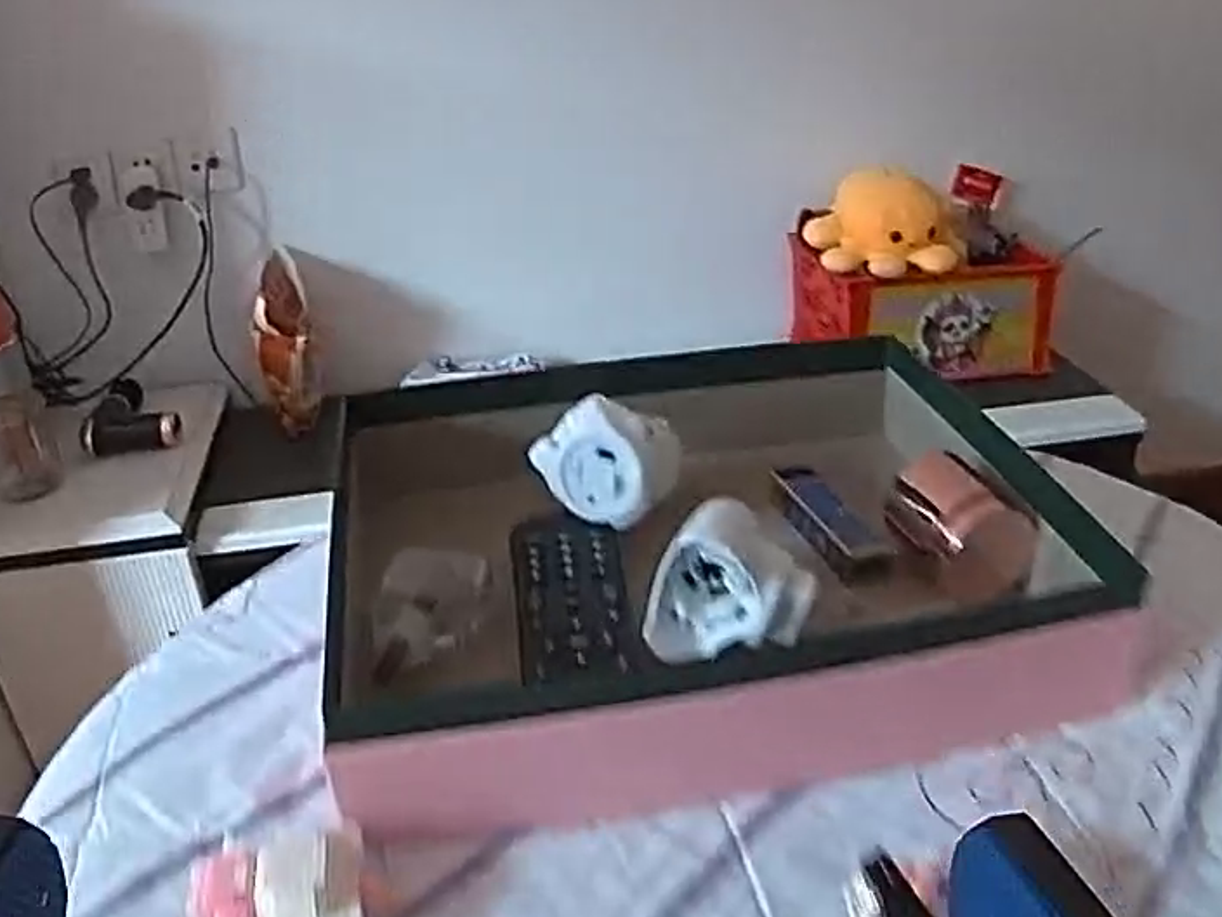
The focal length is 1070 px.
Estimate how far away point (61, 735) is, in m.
1.243
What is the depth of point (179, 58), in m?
1.226
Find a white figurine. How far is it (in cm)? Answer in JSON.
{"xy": [604, 457], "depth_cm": 44.0}
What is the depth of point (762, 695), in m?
0.312
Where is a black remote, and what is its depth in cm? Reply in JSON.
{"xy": [575, 620], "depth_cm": 39.1}
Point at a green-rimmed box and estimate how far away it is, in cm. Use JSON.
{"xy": [903, 669], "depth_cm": 31.5}
